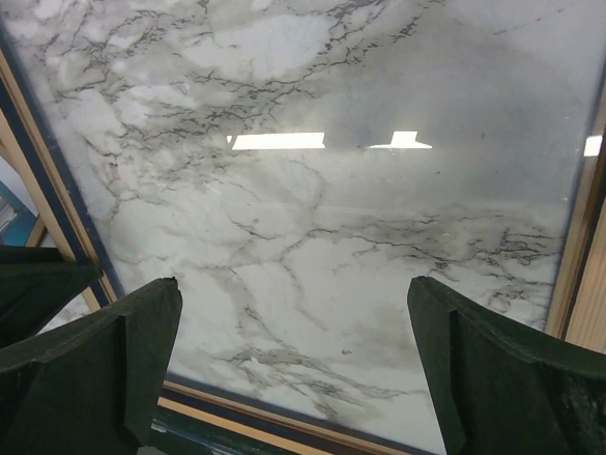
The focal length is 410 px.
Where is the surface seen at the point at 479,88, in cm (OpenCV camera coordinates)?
(6.7, -5.3, 15.4)

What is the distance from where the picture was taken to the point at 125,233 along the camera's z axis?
11.55 inches

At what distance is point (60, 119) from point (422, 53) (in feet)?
0.74

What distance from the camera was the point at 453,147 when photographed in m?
0.17

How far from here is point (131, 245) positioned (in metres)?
0.30

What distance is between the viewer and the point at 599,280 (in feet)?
0.55

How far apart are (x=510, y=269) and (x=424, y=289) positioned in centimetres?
7.9

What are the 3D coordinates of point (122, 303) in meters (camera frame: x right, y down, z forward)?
(-0.051, 0.021, 0.115)

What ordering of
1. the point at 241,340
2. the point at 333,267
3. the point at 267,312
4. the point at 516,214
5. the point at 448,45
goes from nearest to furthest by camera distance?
the point at 448,45, the point at 516,214, the point at 333,267, the point at 267,312, the point at 241,340

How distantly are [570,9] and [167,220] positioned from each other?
0.23 m

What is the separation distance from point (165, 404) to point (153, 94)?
0.28m

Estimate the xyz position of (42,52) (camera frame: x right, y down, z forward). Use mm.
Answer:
(-150, -101, 236)

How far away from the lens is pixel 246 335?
0.30m

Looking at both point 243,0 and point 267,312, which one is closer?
point 243,0

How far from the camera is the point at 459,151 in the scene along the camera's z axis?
16.9cm

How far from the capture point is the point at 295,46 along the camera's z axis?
17.5 cm

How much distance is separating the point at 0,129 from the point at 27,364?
246 mm

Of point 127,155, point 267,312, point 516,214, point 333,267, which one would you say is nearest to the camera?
point 516,214

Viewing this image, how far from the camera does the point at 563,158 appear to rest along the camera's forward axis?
154 mm

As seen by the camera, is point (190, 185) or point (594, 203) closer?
point (594, 203)

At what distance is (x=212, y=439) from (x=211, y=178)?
0.32m

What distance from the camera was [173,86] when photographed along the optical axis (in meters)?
0.21

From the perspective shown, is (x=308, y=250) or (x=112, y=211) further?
(x=112, y=211)
